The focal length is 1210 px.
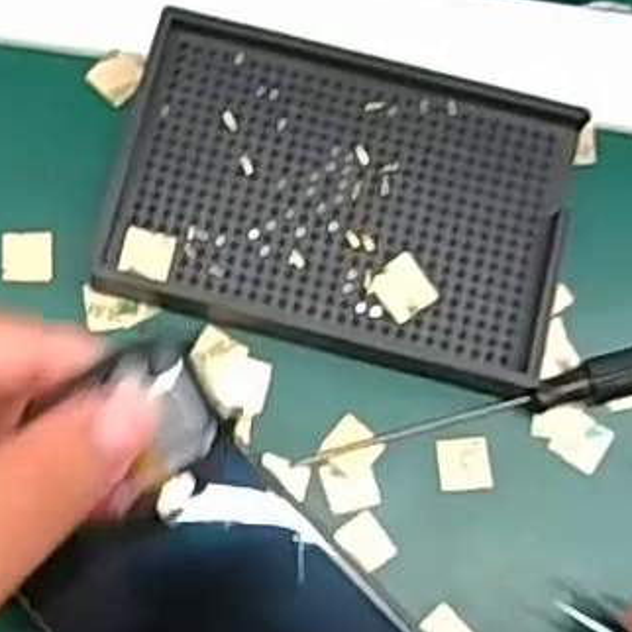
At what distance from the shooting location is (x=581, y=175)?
414 millimetres

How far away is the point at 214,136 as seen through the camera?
1.229 feet

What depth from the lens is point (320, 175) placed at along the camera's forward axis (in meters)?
0.376

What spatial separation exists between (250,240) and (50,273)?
2.56 inches

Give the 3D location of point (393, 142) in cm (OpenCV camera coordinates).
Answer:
(2.4, -5.4, 38.0)

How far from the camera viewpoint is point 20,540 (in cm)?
24.8

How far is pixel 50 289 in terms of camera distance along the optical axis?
1.230ft

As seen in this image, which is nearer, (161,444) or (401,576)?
(161,444)

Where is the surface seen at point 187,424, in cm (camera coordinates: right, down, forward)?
(-3.0, 2.5, 28.2)

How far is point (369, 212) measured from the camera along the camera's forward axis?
1.231 ft

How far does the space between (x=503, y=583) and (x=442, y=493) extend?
0.032m

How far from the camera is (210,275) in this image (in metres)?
0.366

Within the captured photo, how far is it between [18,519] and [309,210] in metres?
0.157

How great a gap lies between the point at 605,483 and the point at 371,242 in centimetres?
10.2

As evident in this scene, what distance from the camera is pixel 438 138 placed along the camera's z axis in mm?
383

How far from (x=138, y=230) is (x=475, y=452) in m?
0.123

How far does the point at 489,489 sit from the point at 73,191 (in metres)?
0.160

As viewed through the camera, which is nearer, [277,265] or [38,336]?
[38,336]

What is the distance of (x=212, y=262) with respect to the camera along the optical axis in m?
0.367

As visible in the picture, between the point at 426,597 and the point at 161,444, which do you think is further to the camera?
the point at 426,597

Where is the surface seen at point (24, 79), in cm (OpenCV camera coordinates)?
(-9.6, -7.8, 38.9)
